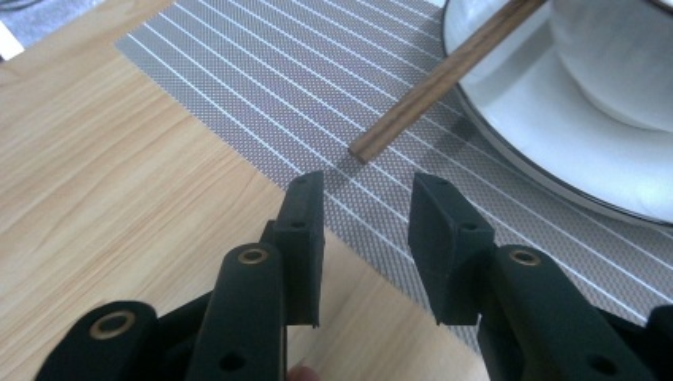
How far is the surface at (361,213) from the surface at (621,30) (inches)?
4.3 in

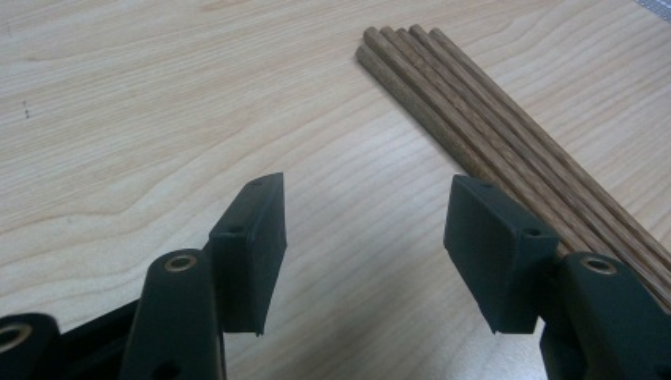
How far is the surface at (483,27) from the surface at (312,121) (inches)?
4.6 in

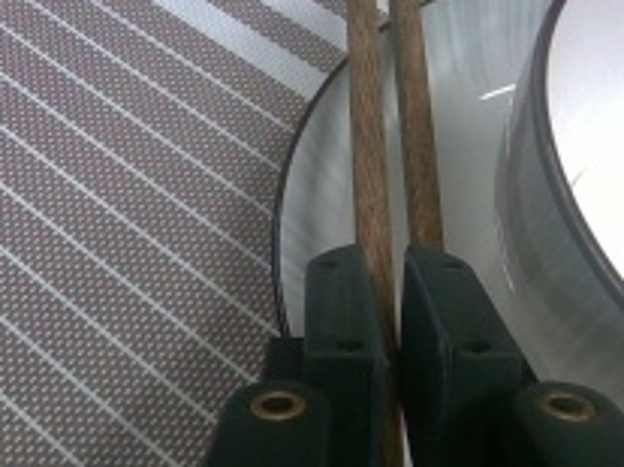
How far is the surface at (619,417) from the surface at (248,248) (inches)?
4.4 in

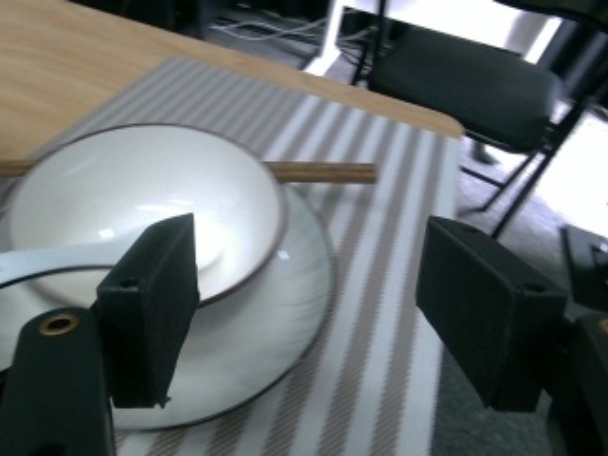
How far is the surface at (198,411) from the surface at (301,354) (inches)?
2.0 in

